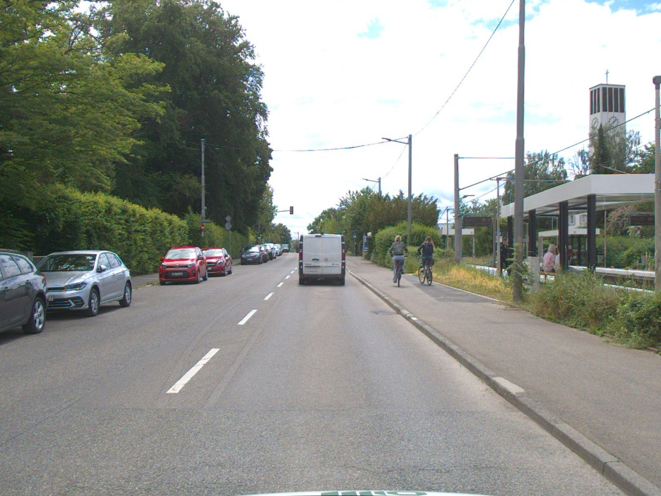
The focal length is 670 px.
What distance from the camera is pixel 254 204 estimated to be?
79.7 meters

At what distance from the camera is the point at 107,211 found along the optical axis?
2755cm

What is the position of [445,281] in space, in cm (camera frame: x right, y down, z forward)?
(480, 133, 2787)

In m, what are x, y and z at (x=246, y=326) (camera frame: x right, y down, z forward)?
(-1.64, 1.46, 13.11)

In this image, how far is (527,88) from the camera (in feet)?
56.7

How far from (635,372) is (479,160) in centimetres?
3034

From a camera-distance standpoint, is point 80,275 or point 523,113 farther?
point 523,113

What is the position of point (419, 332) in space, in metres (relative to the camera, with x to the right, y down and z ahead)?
(1.66, 1.50, 12.39)

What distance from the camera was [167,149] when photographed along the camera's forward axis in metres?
63.0

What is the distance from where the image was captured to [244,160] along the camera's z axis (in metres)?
67.5

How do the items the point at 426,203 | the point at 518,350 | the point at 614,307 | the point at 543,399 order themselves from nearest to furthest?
1. the point at 543,399
2. the point at 518,350
3. the point at 614,307
4. the point at 426,203

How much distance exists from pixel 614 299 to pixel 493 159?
85.8 ft

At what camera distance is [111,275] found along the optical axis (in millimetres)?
16083

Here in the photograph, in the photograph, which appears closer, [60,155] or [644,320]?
[644,320]

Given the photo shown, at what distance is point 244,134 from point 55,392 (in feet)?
204

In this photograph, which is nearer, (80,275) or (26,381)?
(26,381)

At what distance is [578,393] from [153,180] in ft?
181

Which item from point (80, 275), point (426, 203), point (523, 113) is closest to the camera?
point (80, 275)

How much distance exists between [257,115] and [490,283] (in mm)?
50109

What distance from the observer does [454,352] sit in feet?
32.2

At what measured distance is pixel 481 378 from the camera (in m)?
8.07

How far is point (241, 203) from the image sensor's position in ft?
250

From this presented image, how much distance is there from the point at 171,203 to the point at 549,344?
2233 inches
